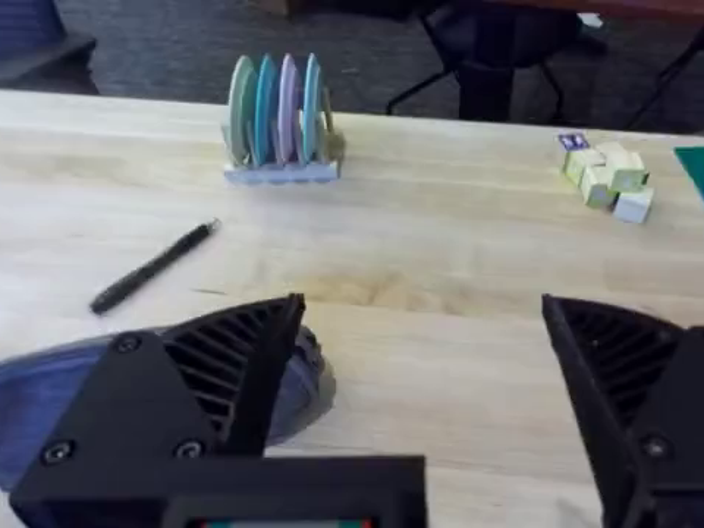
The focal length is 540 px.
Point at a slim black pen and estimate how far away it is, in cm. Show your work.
Pixel: (129, 283)
Edges: (91, 310), (219, 222)
Size in the image = sqrt((219 - 91)^2 + (310 - 222)^2) = 155 px
Real size ≈ 14.4 cm
Depth = focal length * real size / size in the image = 540 * 14.4 / 155 = 50.2 cm
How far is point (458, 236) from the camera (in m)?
0.547
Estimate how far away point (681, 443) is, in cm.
10.8
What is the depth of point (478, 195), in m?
0.591
